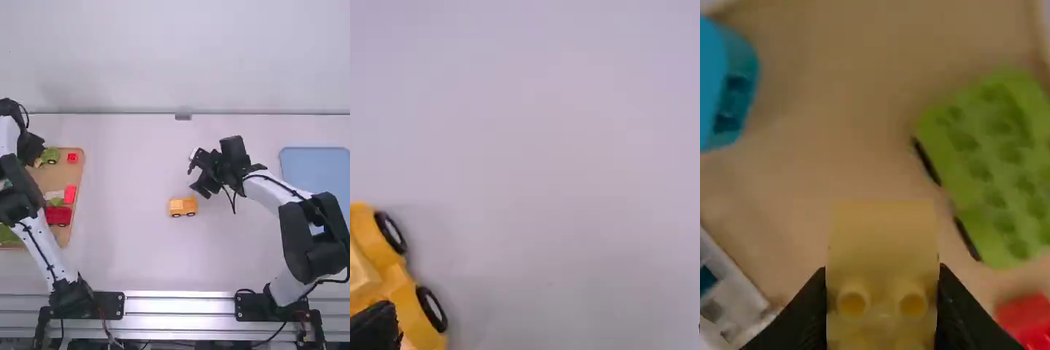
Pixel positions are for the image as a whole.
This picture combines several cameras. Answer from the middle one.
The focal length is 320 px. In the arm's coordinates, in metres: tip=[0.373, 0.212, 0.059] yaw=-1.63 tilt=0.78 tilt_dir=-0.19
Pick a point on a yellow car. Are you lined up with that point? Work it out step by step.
Yellow car: at (365, 286)
Where the gripper would land, going straight down: (531, 311)
Gap right in the image ≈ -0.081 m
Gap up in the image ≈ 0.012 m
Image right, in the arm's axes = (cos(yaw), sin(yaw)) = (cos(-1.63), sin(-1.63)) = (-0.059, -0.998)
Image up, in the arm's axes = (-sin(yaw), cos(yaw)) = (0.998, -0.059)
Move = gap right · image right + gap up · image up = -0.081 · (-0.059, -0.998) + 0.012 · (0.998, -0.059) = (0.017, 0.080) m
Goal = tip + move = (0.373, 0.212) + (0.017, 0.080) = (0.390, 0.292) m
Distance to move = √(0.017² + 0.080²) = 0.082 m
Lined up (within 0.02 m)? 0.082 ≥ 0.02, so no
